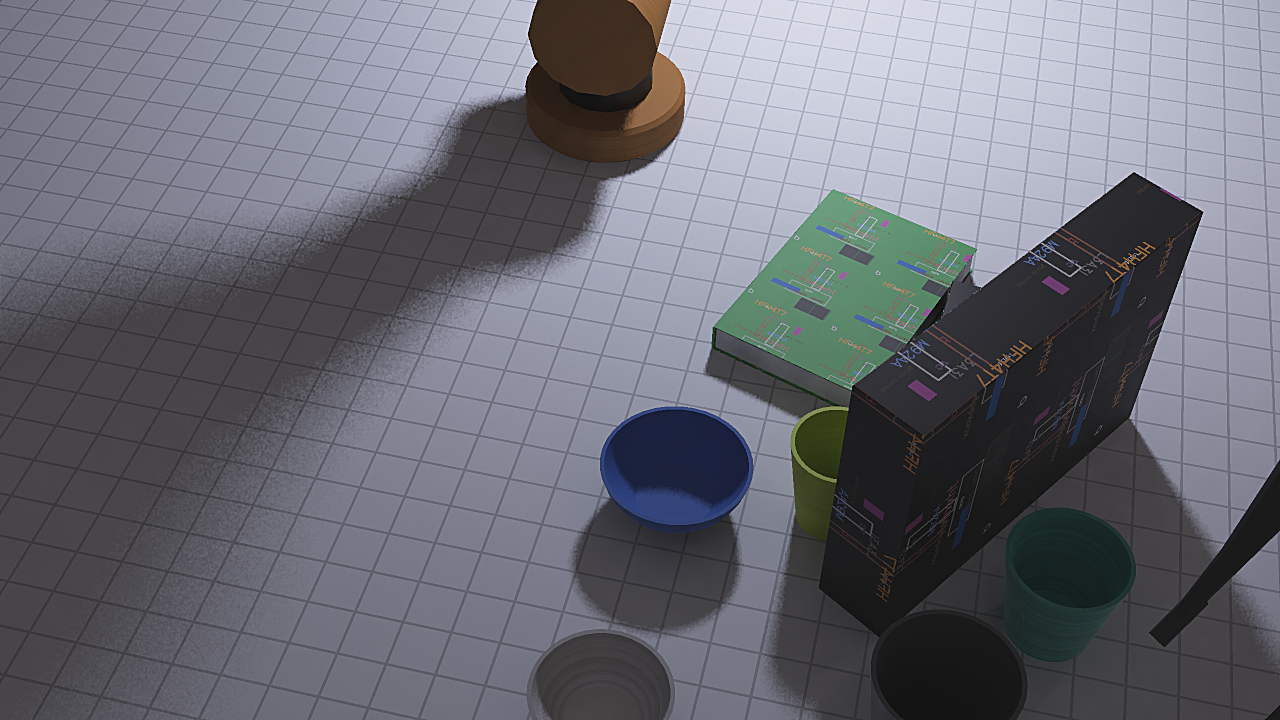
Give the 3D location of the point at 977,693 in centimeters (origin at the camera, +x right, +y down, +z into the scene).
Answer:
(20.5, 20.2, 98.8)

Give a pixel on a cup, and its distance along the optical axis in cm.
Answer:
[1063, 575], 109.6 cm

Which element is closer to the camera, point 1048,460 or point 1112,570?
point 1112,570

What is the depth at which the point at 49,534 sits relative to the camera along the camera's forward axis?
113.1 cm

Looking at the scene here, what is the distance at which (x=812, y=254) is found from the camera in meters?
1.30

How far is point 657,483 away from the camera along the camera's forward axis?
116.6cm

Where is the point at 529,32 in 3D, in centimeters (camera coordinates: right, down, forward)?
(-9.1, -26.9, 133.7)

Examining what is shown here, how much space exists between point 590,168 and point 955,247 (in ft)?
1.05

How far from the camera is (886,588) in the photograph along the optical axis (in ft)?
3.43

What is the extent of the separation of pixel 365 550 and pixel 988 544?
434mm

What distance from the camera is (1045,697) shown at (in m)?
1.05

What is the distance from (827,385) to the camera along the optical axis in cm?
121.7

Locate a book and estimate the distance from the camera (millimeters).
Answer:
[842,297], 1270 millimeters

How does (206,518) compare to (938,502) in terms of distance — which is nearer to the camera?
(938,502)

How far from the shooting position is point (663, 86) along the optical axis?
143.2 cm

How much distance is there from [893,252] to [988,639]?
42.7cm

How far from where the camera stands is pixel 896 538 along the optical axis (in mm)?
1008

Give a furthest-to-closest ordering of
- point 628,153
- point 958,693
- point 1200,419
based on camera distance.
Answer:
point 628,153 > point 1200,419 > point 958,693

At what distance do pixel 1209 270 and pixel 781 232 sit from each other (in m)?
0.35
